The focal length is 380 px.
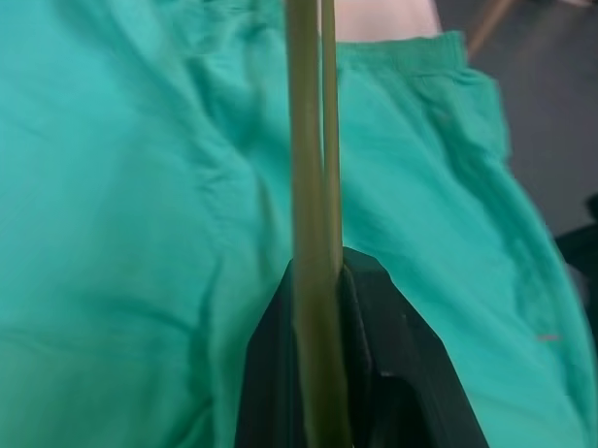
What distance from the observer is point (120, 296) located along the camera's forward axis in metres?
0.13

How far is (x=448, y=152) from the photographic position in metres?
0.22

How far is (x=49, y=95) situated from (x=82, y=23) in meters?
0.05

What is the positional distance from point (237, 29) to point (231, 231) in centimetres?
12.8

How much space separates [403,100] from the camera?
225 millimetres

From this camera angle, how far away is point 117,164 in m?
0.15

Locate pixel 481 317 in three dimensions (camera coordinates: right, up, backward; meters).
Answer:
(0.076, -0.039, -0.158)

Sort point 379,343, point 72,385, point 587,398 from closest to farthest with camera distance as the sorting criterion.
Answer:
point 379,343 → point 72,385 → point 587,398

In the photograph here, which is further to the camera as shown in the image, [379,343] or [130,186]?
[130,186]

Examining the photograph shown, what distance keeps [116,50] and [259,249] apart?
125 millimetres

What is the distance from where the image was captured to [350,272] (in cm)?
7.2

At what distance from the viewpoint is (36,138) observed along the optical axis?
15.0 centimetres

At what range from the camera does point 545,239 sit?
19.1 centimetres

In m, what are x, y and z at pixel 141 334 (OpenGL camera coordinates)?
(-0.051, -0.036, -0.123)

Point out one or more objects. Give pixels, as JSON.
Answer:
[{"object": "thin olive wire", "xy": [312, 283]}]

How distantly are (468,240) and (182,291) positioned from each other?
0.450 ft

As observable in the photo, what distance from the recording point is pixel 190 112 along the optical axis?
0.17 meters

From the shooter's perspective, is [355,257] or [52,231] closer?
[355,257]
